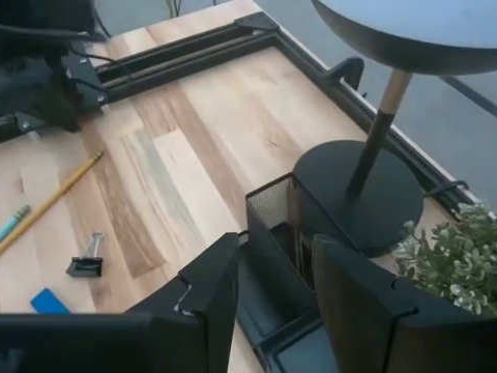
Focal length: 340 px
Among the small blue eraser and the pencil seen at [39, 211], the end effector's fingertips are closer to the small blue eraser.
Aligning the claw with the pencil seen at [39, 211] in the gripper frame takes 26.3 cm left and 11.6 cm down.
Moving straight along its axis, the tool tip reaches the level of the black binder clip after 21.2 cm.
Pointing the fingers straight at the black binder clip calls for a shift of 18.2 cm left and 15.2 cm down.
